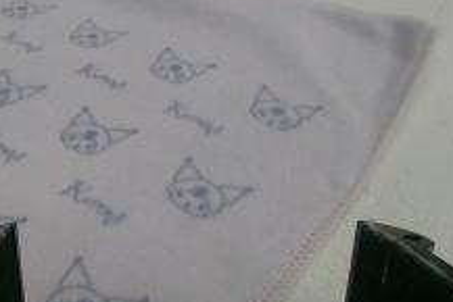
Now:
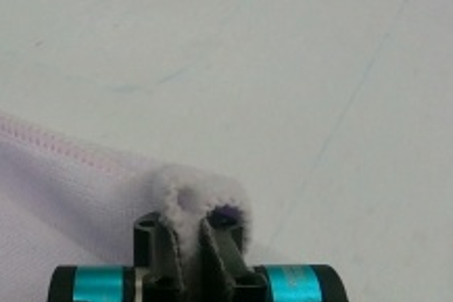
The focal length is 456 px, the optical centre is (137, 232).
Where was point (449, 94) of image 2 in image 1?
out of view
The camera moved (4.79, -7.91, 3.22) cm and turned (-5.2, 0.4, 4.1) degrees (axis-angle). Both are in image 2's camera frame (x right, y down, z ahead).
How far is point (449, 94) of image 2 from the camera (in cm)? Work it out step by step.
Same point in image 1: out of view, so can't triangulate
Estimated depth ~ 18.8 cm
